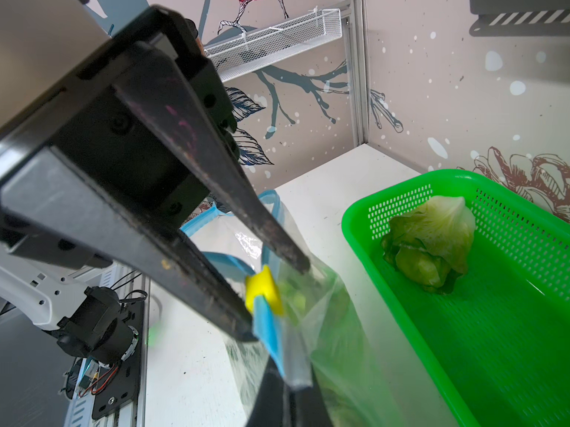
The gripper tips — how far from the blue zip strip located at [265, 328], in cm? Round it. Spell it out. Three centimetres.
